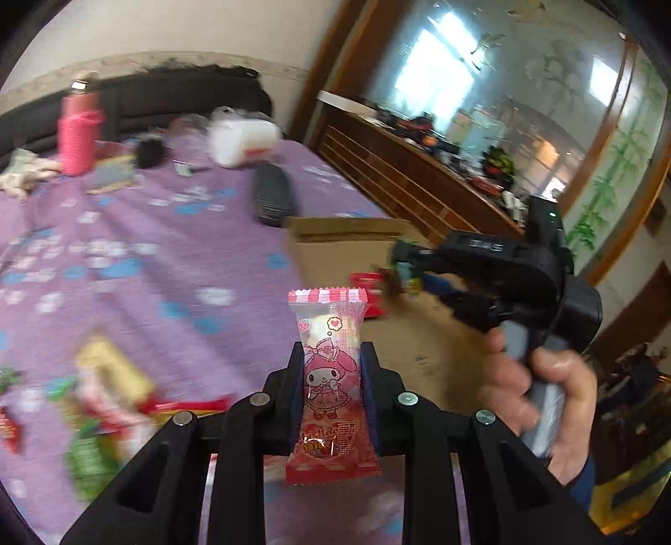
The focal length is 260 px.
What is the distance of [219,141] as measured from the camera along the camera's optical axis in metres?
0.37

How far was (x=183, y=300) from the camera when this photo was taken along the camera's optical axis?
202 millimetres

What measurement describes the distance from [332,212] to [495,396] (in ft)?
1.13

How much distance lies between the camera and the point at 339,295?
0.13 meters

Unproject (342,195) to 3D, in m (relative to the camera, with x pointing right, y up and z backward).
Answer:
(0.016, 0.159, -0.456)

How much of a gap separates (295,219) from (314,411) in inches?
9.17

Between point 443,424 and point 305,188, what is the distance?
42.4 centimetres

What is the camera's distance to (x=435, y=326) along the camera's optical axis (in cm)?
30.2

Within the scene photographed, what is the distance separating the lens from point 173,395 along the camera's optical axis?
0.488 feet

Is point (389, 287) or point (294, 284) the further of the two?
point (389, 287)

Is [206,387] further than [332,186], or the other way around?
[332,186]

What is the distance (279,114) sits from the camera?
1469mm

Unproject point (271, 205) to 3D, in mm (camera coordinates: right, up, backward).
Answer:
(-78, 97, -310)

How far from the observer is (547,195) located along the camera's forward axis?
67.4cm

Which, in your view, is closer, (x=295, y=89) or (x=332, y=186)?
(x=332, y=186)

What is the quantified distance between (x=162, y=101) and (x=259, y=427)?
4.743ft

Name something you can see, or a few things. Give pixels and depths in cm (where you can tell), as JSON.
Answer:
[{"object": "pink bottle", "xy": [78, 130]}, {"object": "cardboard box", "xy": [336, 247], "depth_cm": 33.6}, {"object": "green packet", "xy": [409, 268], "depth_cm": 22.2}, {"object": "white container", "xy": [243, 141], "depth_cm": 35.9}, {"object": "black case", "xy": [273, 193], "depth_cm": 32.5}, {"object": "wooden cabinet", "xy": [420, 180], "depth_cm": 88.8}]

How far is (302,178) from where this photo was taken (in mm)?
454
